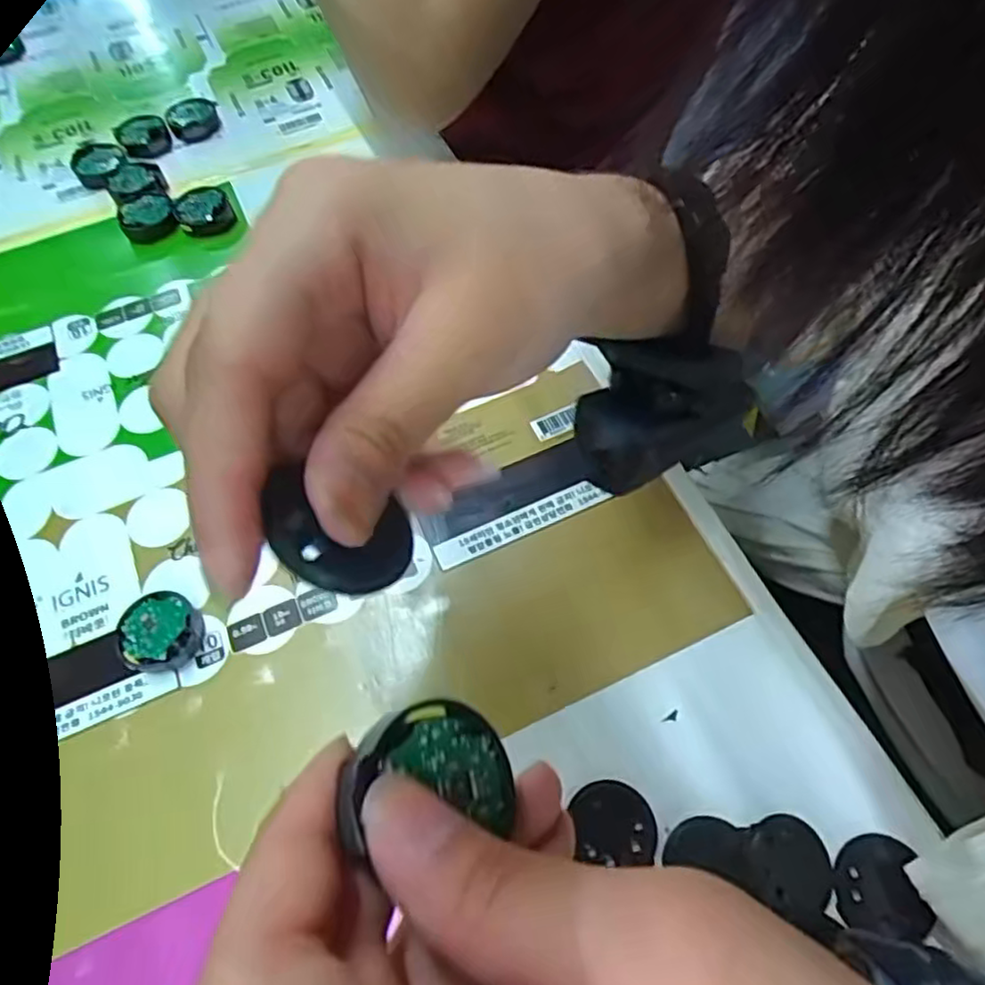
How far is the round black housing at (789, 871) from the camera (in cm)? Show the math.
Edge pixels: (787, 814), (787, 910)
Physical span ~ 3.0 cm
Apparent span = 910 - 814 = 96 px
Focal length ~ 690 px
Depth = focal length * physical span / apparent span = 690 * 3.0 / 96 = 21.6 cm
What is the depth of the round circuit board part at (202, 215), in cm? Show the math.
Edge pixels: (174, 213), (236, 213)
Physical span ~ 3.4 cm
Apparent span = 236 - 174 = 62 px
Depth = focal length * physical span / apparent span = 690 * 3.4 / 62 = 37.8 cm
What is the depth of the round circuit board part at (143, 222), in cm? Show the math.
Edge pixels: (117, 220), (177, 220)
Physical span ~ 3.3 cm
Apparent span = 177 - 117 = 60 px
Depth = focal length * physical span / apparent span = 690 * 3.3 / 60 = 38.0 cm
